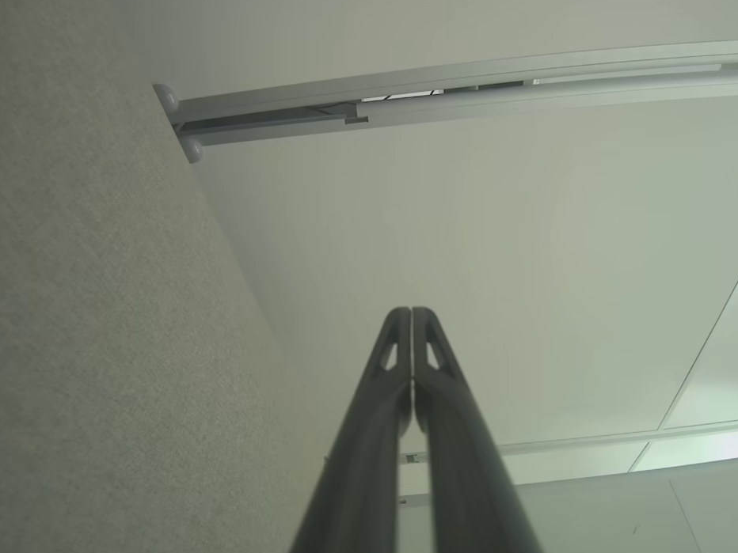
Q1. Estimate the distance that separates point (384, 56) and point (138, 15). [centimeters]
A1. Straight line: 31.1cm.

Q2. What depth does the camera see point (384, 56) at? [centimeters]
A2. About 53.3cm.

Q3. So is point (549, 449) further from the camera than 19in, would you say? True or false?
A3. true

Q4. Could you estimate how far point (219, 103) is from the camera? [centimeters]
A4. Depth: 58.8cm.

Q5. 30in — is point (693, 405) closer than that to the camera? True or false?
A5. false

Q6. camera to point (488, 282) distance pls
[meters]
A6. It's about 0.759m away.

